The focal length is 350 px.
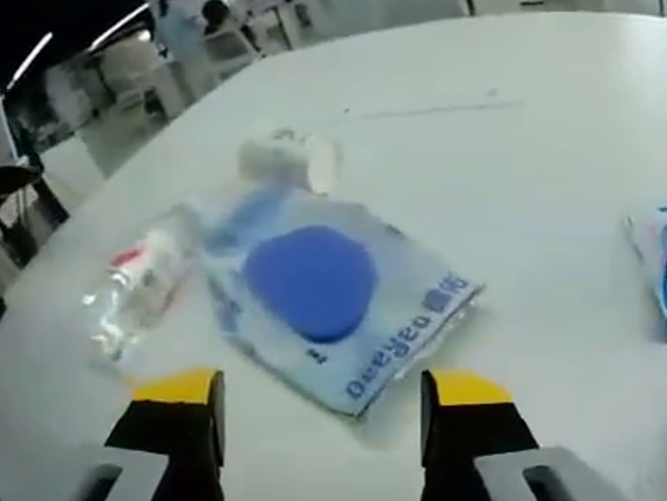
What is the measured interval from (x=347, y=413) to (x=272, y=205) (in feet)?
0.65

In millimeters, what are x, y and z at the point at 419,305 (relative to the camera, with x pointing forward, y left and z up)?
(191, -47, -31)

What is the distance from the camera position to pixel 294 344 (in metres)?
0.21

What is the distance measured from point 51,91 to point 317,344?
5477 millimetres

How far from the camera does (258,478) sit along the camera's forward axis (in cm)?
15.7

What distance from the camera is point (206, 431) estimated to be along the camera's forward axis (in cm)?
7.3

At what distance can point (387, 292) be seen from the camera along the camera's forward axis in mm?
213

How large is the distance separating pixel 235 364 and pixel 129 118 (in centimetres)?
508.8

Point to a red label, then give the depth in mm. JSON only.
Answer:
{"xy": [128, 258], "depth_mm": 248}

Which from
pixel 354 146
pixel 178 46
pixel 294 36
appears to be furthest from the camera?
pixel 294 36

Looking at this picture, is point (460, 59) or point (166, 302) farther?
point (460, 59)

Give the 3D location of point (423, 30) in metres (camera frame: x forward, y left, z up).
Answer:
(0.719, -0.225, 0.521)

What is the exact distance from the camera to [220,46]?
7.843 ft

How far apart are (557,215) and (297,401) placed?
0.21 metres

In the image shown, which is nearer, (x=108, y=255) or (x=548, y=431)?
(x=548, y=431)

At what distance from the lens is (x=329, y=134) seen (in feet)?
1.39

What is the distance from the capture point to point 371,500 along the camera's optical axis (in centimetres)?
13.6

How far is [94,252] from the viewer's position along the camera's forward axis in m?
0.40
